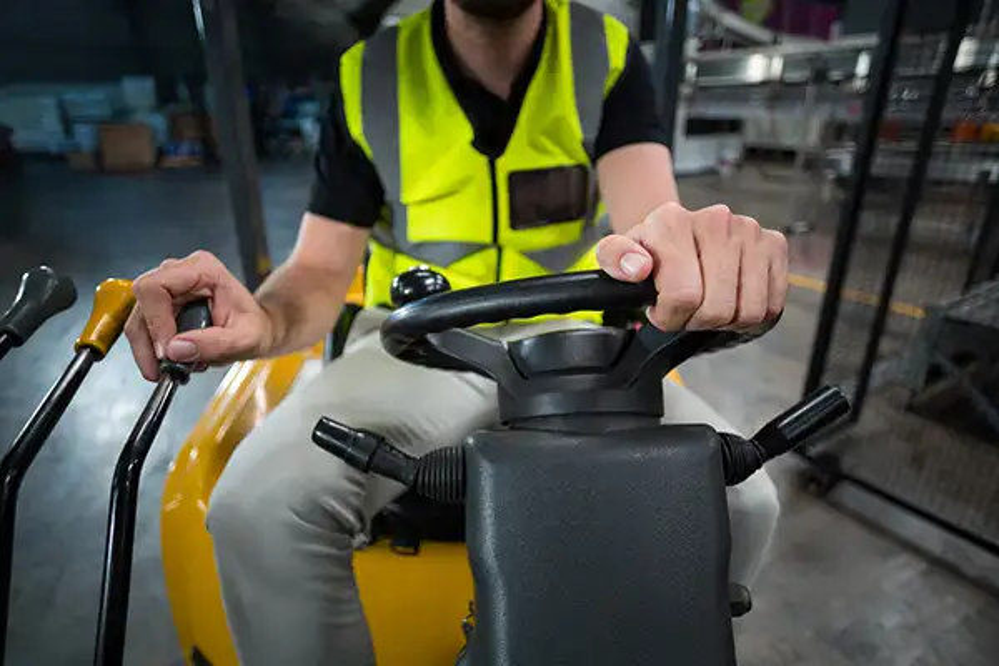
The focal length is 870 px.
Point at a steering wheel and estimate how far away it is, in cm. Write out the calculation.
Location: (545, 355)
Opposite edges: (385, 322), (765, 332)
Apparent size = √((765 − 385)² + (332 − 322)²) = 380 px
Physical size ≈ 30.0 cm
Distance from the camera = focal length × physical size / apparent size = 870 × 30.0 / 380 = 68.7 cm
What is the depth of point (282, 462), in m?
0.845
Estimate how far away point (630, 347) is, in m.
0.694
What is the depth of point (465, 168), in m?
1.020
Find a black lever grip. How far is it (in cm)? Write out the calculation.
Location: (781, 433)
Opposite edges: (725, 468), (844, 397)
Apparent size = √((844 − 725)² + (468 − 397)²) = 139 px
Physical size ≈ 11.0 cm
Distance from the camera = focal length × physical size / apparent size = 870 × 11.0 / 139 = 68.8 cm
